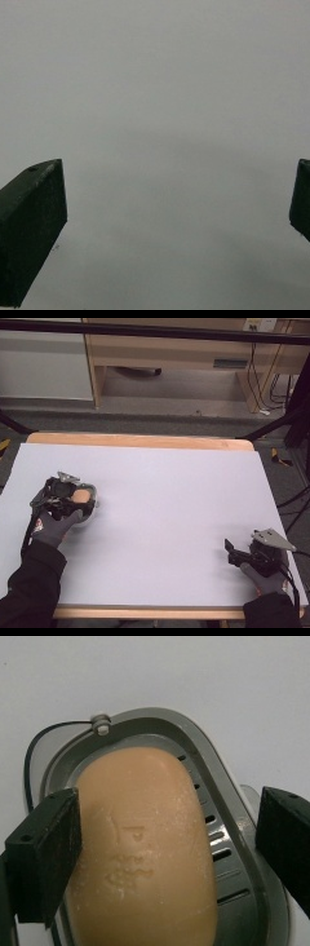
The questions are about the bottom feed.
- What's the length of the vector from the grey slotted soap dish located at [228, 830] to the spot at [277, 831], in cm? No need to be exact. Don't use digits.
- three centimetres
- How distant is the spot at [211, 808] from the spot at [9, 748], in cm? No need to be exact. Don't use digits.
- fourteen centimetres
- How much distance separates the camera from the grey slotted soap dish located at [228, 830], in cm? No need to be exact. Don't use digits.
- twelve centimetres
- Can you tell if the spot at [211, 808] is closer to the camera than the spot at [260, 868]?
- no
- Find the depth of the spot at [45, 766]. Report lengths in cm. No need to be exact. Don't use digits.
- thirteen centimetres
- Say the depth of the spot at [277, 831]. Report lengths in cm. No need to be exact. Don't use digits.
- eight centimetres
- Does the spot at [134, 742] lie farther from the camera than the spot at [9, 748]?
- no
